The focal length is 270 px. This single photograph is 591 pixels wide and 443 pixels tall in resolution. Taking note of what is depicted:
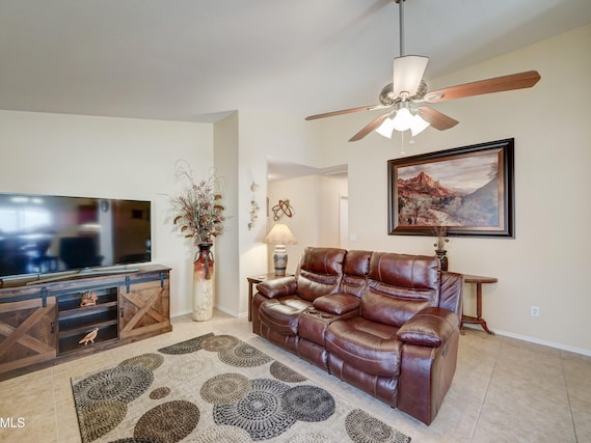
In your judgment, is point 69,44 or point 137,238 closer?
point 69,44

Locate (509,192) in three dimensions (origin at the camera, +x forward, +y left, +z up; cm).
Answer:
(327, -249, 34)

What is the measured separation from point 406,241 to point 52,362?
4436mm

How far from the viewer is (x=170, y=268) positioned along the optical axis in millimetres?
3647

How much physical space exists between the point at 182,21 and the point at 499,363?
410 cm

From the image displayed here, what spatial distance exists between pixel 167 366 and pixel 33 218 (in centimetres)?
200

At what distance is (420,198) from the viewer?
12.9 ft

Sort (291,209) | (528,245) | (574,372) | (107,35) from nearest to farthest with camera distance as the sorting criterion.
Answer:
(107,35)
(574,372)
(528,245)
(291,209)

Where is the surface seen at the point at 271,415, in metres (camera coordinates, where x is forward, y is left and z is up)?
(1.92, 0.18, -1.39)

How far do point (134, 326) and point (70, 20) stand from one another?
2935 millimetres

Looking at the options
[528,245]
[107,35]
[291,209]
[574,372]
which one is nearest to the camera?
[107,35]

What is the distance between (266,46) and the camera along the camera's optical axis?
2426 mm

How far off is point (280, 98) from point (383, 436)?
366 centimetres

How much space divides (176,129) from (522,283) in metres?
4.91

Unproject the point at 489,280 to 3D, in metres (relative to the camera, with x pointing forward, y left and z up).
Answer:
(3.22, -2.23, -0.68)

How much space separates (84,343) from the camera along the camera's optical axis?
8.87 ft

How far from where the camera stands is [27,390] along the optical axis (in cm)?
214

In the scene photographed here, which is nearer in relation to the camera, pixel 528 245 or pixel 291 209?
pixel 528 245

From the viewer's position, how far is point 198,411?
193cm

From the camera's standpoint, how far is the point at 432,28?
2559 mm

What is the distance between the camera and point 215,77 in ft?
9.25

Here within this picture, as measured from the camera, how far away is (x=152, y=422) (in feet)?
5.93
